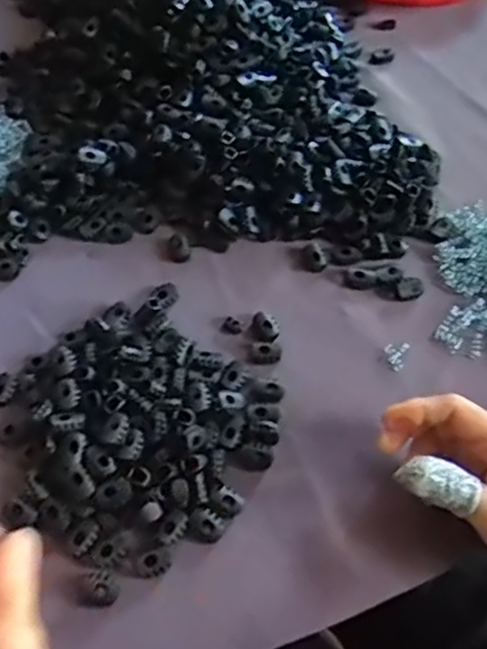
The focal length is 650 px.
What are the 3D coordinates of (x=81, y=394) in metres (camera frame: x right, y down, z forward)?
(-0.107, 0.045, 0.431)

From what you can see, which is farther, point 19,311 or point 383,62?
point 383,62

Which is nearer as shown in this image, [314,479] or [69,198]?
[314,479]

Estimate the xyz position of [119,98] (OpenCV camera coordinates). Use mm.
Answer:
(-108, -197, 538)

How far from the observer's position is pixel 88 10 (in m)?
0.564

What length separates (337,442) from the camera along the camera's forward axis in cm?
44.5

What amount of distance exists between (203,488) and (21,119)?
365 millimetres

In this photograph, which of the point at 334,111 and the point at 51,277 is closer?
the point at 51,277

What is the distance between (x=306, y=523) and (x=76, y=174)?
308 millimetres

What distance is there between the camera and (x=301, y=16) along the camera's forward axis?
2.032 feet

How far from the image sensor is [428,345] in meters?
0.482

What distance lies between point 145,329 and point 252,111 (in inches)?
8.40

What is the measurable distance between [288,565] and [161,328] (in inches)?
6.81

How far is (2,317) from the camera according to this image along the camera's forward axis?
1.554 ft

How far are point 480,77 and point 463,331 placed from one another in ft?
0.911

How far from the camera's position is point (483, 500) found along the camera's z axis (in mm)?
371

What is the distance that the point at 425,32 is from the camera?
633 mm

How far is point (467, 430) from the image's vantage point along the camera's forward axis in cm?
39.2

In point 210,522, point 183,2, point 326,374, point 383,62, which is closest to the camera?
point 210,522

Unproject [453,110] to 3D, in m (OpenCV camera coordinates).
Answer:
(0.198, -0.202, 0.597)

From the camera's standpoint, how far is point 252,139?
1.683 ft

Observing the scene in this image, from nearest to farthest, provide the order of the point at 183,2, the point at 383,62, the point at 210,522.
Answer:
the point at 210,522 < the point at 183,2 < the point at 383,62

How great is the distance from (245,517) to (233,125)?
303 millimetres
